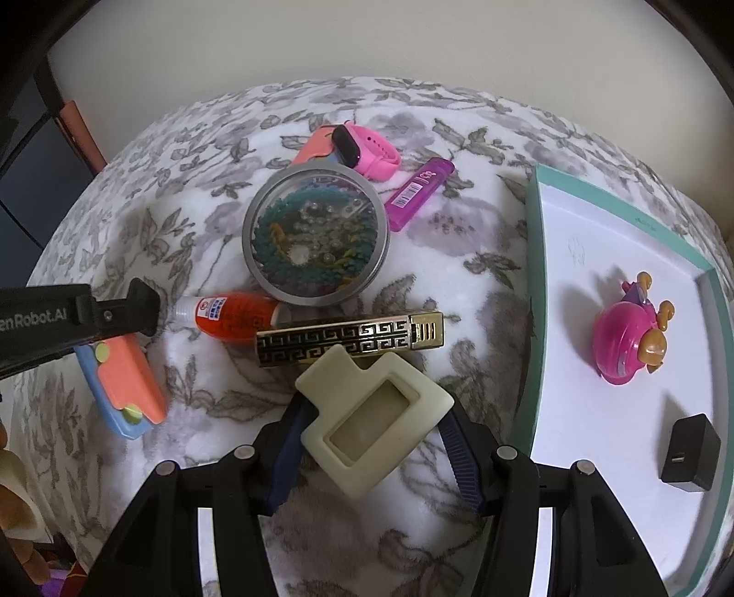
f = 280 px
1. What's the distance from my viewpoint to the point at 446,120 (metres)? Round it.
0.21m
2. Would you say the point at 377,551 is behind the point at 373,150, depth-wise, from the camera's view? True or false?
false
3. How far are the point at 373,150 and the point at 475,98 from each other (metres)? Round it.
0.20m
